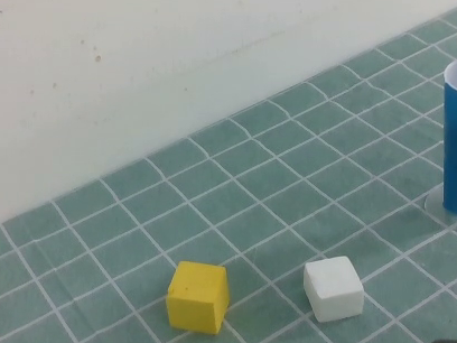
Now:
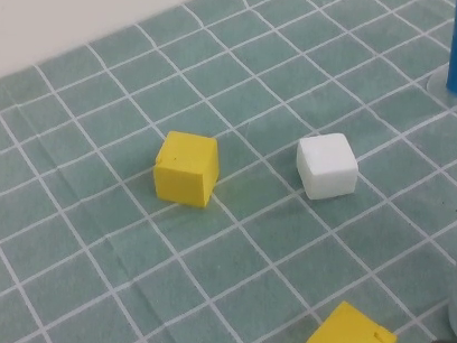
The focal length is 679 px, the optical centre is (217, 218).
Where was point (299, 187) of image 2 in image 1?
[308, 310]
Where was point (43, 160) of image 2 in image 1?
[59, 293]
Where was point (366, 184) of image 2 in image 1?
[374, 304]
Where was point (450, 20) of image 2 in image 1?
[441, 142]
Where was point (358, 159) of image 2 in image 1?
[364, 280]
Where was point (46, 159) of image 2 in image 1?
[63, 292]
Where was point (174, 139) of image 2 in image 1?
[184, 269]
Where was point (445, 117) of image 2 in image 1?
[444, 235]
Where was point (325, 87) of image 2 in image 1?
[327, 210]
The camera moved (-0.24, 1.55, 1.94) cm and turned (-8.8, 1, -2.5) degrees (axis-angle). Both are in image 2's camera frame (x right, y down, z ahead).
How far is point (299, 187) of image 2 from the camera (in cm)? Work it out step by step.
Same point in image 1: (308, 310)
Lens distortion: small
Corrected for the turn = (308, 310) rotated by (8.8, -1, 2.5) degrees = (293, 209)
Parallax in y = 209 - 187 = 22 px
Pixels from centre = 209 - 218 = -9 px
Depth = (focal length * move down - pixels from centre * move ahead) / parallax = (679 * 1.55 - (-9) * 1.94) / 22 = (1052.45 - (-17.46)) / 22 = 1069.91 / 22 = 48.6 cm
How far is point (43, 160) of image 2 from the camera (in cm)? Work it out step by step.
Same point in image 1: (59, 293)
Lens distortion: small
Corrected for the turn = (59, 293) rotated by (8.8, -1, 2.5) degrees = (46, 181)
Parallax in y = 181 - 160 = 21 px
Pixels from centre = 181 - 218 = -37 px
Depth = (focal length * move down - pixels from centre * move ahead) / parallax = (679 * 1.55 - (-37) * 1.94) / 21 = (1052.45 - (-71.78)) / 21 = 1124.23 / 21 = 53.5 cm
